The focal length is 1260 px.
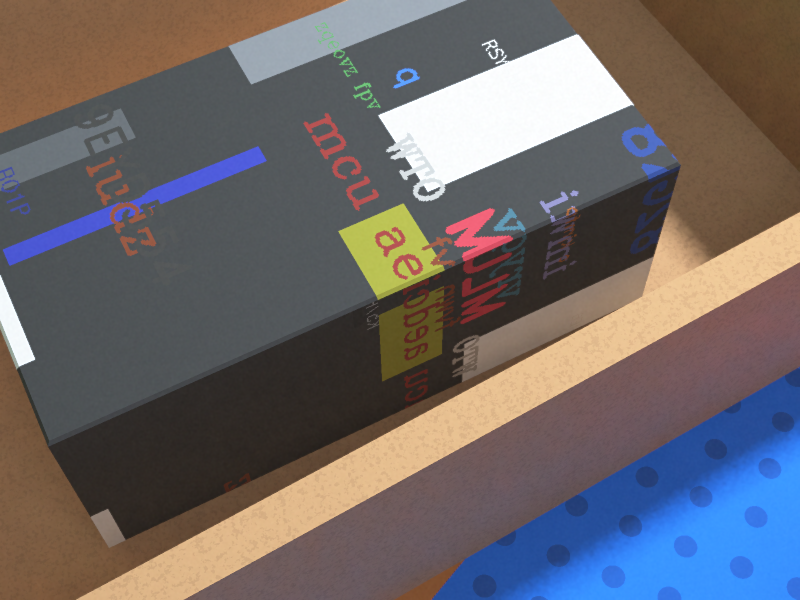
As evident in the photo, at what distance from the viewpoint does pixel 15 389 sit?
356 millimetres

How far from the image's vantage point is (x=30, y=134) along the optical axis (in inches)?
12.58

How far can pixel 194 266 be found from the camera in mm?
298

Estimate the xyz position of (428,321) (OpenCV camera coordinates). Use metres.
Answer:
(0.007, 0.005, 0.315)

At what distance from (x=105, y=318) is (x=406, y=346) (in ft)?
0.25

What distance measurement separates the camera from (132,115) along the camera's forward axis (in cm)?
32.2

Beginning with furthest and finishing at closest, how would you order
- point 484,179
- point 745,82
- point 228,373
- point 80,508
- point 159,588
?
point 745,82, point 80,508, point 484,179, point 228,373, point 159,588

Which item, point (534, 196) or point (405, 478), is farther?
point (534, 196)

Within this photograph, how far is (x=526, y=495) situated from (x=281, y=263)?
8.5 cm

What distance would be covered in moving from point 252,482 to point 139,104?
10.5 cm

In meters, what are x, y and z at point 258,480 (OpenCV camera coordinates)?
(-0.038, 0.049, 0.340)

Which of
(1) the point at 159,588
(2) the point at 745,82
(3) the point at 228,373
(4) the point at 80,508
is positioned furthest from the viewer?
(2) the point at 745,82

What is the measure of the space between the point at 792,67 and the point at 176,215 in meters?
0.19

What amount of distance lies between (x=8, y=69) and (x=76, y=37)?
2.2 centimetres

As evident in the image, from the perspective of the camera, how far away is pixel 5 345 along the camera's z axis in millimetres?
363

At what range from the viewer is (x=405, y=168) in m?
0.31

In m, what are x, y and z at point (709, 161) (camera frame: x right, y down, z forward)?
(0.097, -0.043, 0.394)

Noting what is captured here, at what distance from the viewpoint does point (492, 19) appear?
13.30 inches

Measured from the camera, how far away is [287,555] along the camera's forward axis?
0.26 metres

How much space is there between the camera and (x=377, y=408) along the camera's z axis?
0.34 meters

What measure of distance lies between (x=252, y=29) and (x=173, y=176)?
122 millimetres

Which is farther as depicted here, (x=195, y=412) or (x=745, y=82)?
(x=745, y=82)

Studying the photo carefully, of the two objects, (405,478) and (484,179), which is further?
(484,179)
